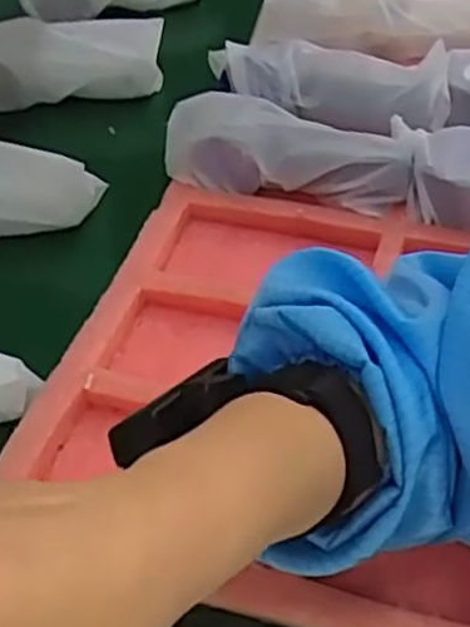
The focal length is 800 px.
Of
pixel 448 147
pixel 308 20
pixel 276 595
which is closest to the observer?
pixel 276 595

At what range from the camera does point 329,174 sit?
52.8cm

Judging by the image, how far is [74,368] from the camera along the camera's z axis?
0.48 meters

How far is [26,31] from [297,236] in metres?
0.31

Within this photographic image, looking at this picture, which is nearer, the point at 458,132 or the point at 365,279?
the point at 365,279

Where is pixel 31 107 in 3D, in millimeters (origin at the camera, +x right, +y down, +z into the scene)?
(-175, -179, 703)

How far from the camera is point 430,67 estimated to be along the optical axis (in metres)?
0.55

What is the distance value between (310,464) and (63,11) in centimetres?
58.7

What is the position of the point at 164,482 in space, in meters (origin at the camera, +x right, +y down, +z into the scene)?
(-0.023, 0.056, 0.269)

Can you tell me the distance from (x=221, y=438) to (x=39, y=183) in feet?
1.07

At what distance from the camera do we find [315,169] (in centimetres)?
53.0

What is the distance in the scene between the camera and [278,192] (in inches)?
21.64

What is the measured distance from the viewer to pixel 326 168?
52.6cm

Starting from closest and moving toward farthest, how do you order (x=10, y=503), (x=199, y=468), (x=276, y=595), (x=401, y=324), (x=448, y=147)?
(x=10, y=503)
(x=199, y=468)
(x=401, y=324)
(x=276, y=595)
(x=448, y=147)

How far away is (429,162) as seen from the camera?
1.625 feet

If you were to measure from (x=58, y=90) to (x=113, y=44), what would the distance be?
6.8 cm

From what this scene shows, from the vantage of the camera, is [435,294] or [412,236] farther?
[412,236]

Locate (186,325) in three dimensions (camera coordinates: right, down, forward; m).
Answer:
(-0.030, 0.007, 0.510)

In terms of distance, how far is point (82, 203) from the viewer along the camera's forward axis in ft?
1.89

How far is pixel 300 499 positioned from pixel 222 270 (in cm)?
25.4

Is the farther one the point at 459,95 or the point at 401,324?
the point at 459,95

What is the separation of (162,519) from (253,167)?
32.9cm

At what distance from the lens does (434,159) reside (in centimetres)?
49.4
